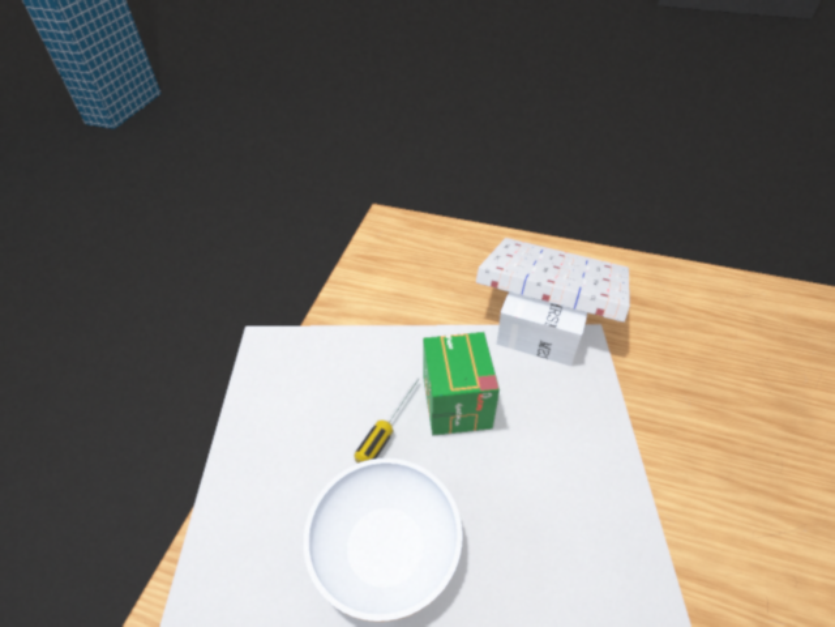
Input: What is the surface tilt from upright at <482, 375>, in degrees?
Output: 90°
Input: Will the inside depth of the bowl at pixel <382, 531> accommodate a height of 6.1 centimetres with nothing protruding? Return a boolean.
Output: False
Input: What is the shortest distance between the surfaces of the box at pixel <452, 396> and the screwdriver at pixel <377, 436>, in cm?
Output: 0.4 centimetres
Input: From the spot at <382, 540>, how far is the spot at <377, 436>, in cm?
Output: 8.4 centimetres
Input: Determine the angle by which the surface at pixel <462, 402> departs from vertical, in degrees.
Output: 0°
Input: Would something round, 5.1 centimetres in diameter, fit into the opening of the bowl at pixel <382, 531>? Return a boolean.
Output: True
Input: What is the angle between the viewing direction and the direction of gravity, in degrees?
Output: 42°
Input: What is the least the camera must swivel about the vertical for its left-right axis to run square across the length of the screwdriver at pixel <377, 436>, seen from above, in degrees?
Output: 30°
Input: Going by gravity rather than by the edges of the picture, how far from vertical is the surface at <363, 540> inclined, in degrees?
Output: 90°
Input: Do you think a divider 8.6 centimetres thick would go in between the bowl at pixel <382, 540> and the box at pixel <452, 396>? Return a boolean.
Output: False
